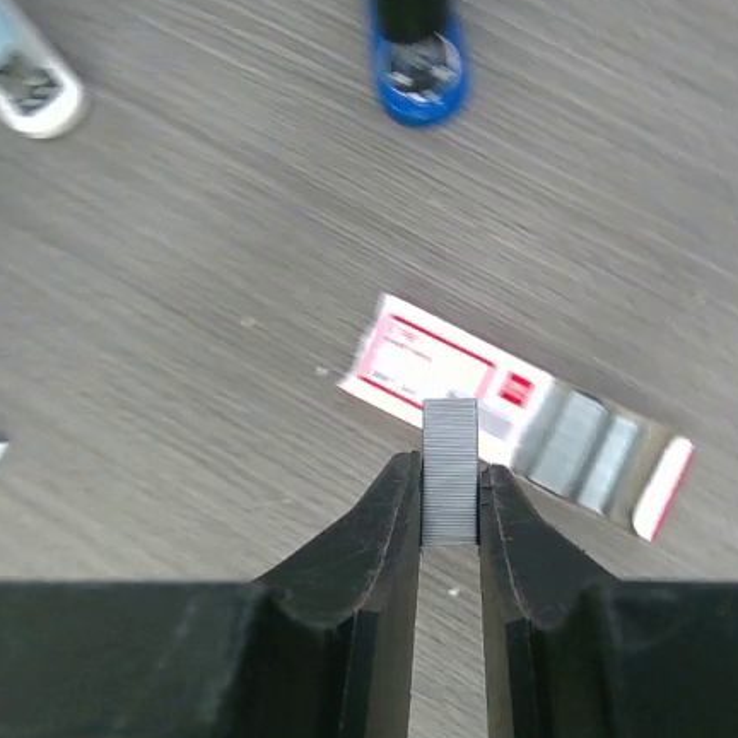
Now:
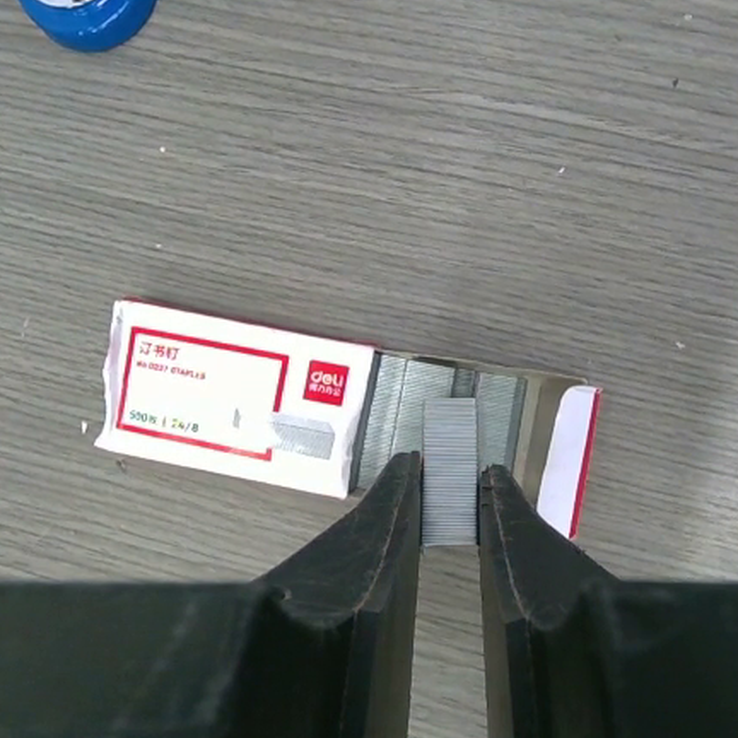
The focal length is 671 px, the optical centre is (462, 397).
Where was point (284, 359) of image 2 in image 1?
[491, 365]
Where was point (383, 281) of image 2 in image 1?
[563, 334]
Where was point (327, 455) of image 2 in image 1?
[504, 438]
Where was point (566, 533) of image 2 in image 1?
[648, 535]
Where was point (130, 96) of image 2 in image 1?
[425, 162]
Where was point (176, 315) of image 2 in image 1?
[423, 314]
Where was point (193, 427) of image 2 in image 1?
[414, 393]
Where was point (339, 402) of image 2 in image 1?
[522, 405]
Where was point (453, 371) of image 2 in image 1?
[600, 408]
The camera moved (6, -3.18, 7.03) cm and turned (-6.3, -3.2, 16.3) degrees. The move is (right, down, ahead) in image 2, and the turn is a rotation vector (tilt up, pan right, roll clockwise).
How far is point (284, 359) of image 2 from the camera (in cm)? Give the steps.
Same point in image 1: (491, 365)
Lens distortion: small
With the camera's turn undone = (491, 365) rotated by (6.3, 3.2, -16.3) degrees = (508, 279)
Parallax in x = 508 − 284 = 224 px
Pixels from centre = 508 − 462 = 46 px
Depth = (focal length × move right − pixels from centre × move ahead) / parallax = (671 × 6 − 46 × 7.03) / 224 = (4026 − 323.38) / 224 = 3702.62 / 224 = 16.5 cm
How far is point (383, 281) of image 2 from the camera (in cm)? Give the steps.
Same point in image 1: (563, 334)
Lens distortion: small
With the camera's turn undone = (563, 334) rotated by (6.3, 3.2, -16.3) degrees = (570, 226)
Parallax in x = 570 − 383 = 187 px
Pixels from centre = 570 − 462 = 108 px
Depth = (focal length × move right − pixels from centre × move ahead) / parallax = (671 × 6 − 108 × 7.03) / 187 = (4026 − 759.24) / 187 = 3266.76 / 187 = 17.5 cm
